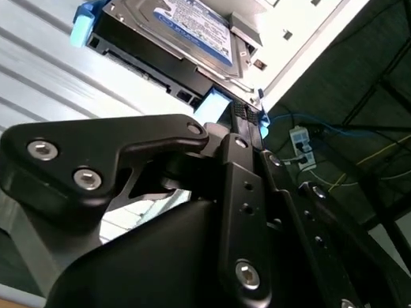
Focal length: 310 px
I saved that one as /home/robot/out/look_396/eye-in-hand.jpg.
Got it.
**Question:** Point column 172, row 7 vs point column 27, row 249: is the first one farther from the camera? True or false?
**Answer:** true

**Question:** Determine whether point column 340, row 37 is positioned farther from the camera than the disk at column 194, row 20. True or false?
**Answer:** true

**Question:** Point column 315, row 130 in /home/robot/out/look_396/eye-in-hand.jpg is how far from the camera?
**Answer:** 1.339 m

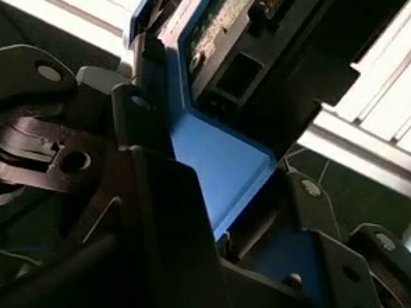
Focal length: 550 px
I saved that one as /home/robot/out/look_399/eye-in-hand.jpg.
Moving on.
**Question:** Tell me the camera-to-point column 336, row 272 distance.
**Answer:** 0.100 m

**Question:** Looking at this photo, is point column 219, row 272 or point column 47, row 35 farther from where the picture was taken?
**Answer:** point column 47, row 35

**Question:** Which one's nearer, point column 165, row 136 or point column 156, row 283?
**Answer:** point column 156, row 283

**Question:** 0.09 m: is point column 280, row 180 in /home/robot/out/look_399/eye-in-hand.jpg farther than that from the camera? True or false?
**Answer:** true

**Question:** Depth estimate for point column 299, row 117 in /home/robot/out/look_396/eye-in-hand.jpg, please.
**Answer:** 1.316 m

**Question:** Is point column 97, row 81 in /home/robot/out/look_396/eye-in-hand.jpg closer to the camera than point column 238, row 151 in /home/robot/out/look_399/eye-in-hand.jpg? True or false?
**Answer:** false

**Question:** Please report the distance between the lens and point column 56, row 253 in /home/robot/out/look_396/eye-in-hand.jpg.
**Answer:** 0.068 m

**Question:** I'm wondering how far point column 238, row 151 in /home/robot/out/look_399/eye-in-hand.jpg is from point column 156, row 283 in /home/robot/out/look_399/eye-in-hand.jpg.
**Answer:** 0.057 m

